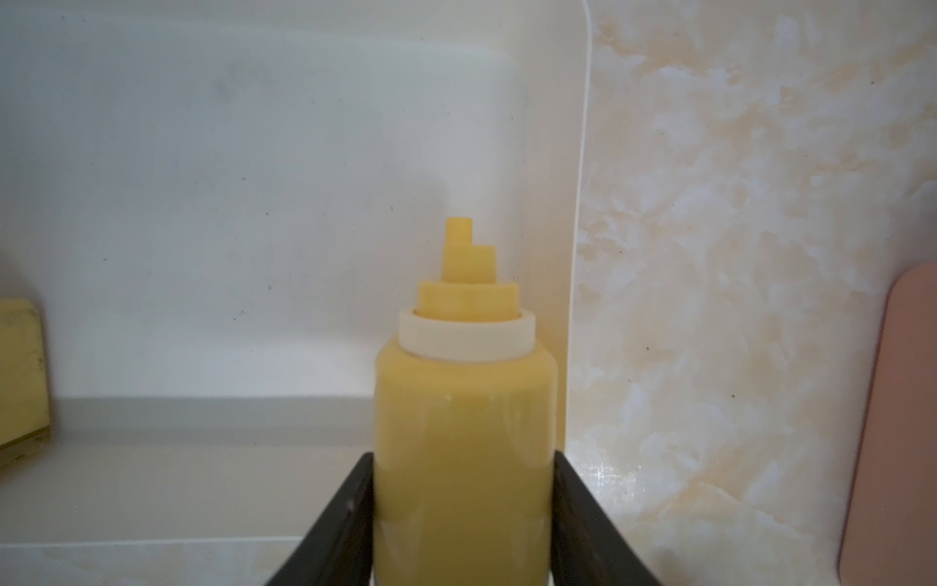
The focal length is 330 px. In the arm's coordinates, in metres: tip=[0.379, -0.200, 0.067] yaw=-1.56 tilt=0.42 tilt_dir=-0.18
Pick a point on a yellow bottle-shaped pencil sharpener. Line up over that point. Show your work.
Yellow bottle-shaped pencil sharpener: pixel (463, 431)
Spot straight below the gripper: (464, 471)
Offset right in the image ≈ -0.003 m
Offset up in the image ≈ 0.026 m
Image right, in the arm's axes = (cos(yaw), sin(yaw)) = (cos(-1.56), sin(-1.56)) = (0.011, -1.000)
Image up, in the arm's axes = (-sin(yaw), cos(yaw)) = (1.000, 0.011)
Move = offset right × image right + offset up × image up = -0.003 × (0.011, -1.000) + 0.026 × (1.000, 0.011) = (0.026, 0.003) m
Target = tip + move = (0.379, -0.200) + (0.026, 0.003) = (0.405, -0.197) m
Distance to move = √(0.026² + 0.003²) = 0.026 m
Lined up before the move (within 0.02 m)? 0.026 ≥ 0.02, so no
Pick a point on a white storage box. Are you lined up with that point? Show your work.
White storage box: pixel (253, 177)
Spot straight below the gripper: (464, 471)
Offset right in the image ≈ -0.082 m
Offset up in the image ≈ 0.091 m
Image right, in the arm's axes = (cos(yaw), sin(yaw)) = (cos(-1.56), sin(-1.56)) = (0.011, -1.000)
Image up, in the arm's axes = (-sin(yaw), cos(yaw)) = (1.000, 0.011)
Move = offset right × image right + offset up × image up = -0.082 × (0.011, -1.000) + 0.091 × (1.000, 0.011) = (0.090, 0.083) m
Target = tip + move = (0.379, -0.200) + (0.090, 0.083) = (0.469, -0.117) m
Distance to move = √(0.090² + 0.083²) = 0.122 m
Lined up (within 0.02 m)? 0.122 ≥ 0.02, so no
